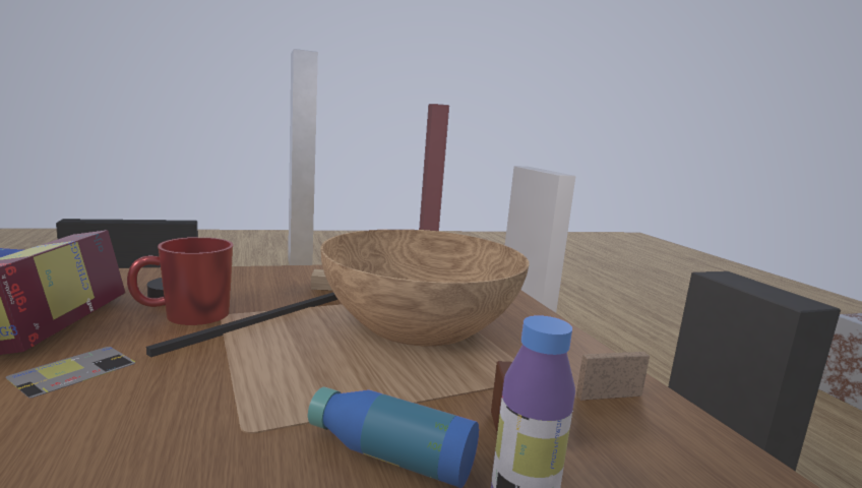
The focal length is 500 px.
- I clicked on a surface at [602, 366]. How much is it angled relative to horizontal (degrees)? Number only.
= 90
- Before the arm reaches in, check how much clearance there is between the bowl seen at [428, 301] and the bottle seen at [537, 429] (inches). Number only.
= 7
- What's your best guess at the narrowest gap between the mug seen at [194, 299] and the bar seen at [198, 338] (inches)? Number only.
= 1
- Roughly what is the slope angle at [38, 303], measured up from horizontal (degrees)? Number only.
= 78
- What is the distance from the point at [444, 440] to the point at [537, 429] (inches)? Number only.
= 3
